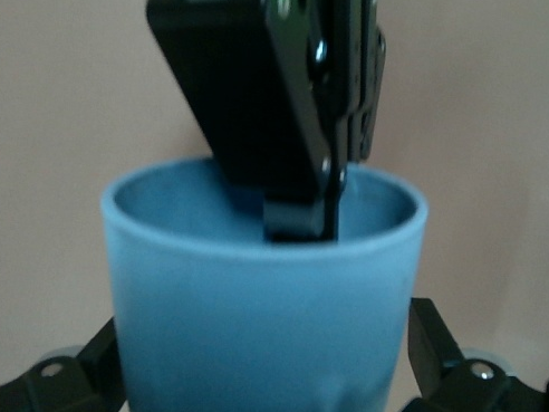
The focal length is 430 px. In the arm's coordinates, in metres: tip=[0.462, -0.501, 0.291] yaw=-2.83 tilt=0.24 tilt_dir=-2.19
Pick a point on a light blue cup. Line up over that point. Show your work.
Light blue cup: pixel (241, 327)
Spot straight below the gripper: (280, 323)
Gap right in the image ≈ -0.017 m
Gap up in the image ≈ 0.022 m
Image right, in the arm's axes = (cos(yaw), sin(yaw)) = (cos(-2.83), sin(-2.83)) = (-0.952, -0.307)
Image up, in the arm's axes = (-sin(yaw), cos(yaw)) = (0.307, -0.952)
Move = gap right × image right + gap up × image up = -0.017 × (-0.952, -0.307) + 0.022 × (0.307, -0.952) = (0.023, -0.016) m
Target = tip + move = (0.462, -0.501) + (0.023, -0.016) = (0.485, -0.517) m
Length of the move = √(0.023² + (-0.016)²) = 0.028 m
Already lined up (within 0.02 m)? 0.028 ≥ 0.02, so no
